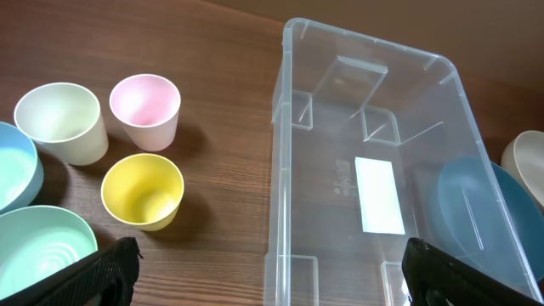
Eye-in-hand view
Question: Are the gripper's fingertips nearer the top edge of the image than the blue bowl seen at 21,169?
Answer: no

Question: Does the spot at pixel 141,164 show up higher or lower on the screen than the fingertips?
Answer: higher

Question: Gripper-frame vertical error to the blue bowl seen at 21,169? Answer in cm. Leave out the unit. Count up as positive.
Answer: -8.8

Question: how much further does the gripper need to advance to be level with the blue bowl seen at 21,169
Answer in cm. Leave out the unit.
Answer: 21.2

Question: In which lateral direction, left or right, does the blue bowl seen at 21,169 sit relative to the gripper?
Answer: left

